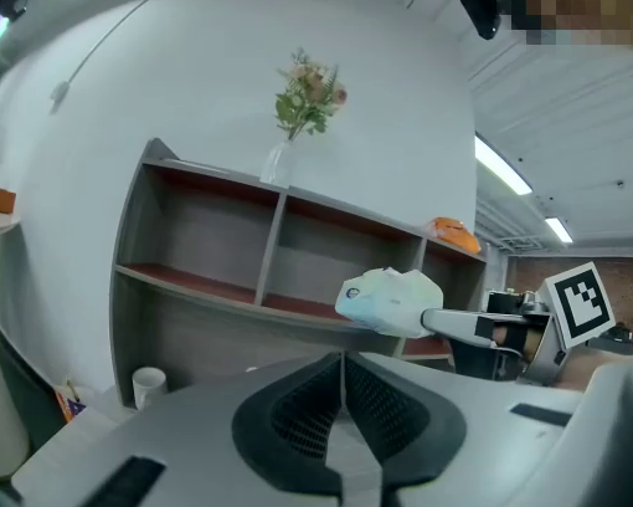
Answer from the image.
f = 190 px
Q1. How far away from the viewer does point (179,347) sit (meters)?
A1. 0.416m.

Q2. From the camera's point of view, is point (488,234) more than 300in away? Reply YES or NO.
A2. NO.

